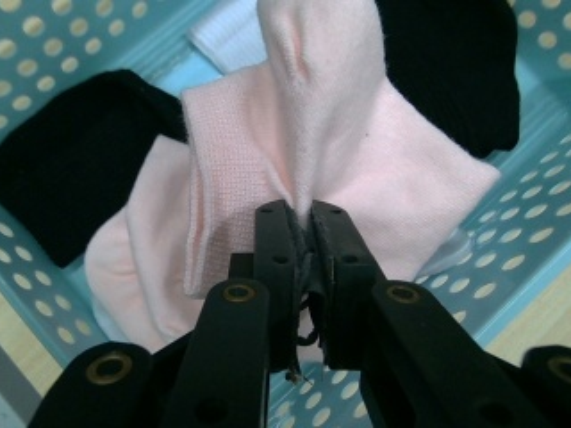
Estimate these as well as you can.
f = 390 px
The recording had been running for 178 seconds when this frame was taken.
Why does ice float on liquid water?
Ice floats because it is less dense than liquid water.
is the pink sock at (332, 168) closer than 3 inches to the camera
Return a boolean.
false
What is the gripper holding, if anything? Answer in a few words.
A pale pink sock
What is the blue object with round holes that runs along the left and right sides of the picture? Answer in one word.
Basket
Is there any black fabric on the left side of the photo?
Yes, there is a piece of black fabric on the left side.
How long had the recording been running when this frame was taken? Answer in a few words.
178 seconds
Find the distance between the spot at (13, 56) and the camera. In inches, please. Use a full sentence.
From the look of it, the spot at (13, 56) is 6.3 inches from the camera.
How far does the white sock at (231, 34) sit from the spot at (325, 134) (inches)? Use a full sentence.
The spot at (325, 134) and the white sock at (231, 34) sit about 5.1 inches from each other.
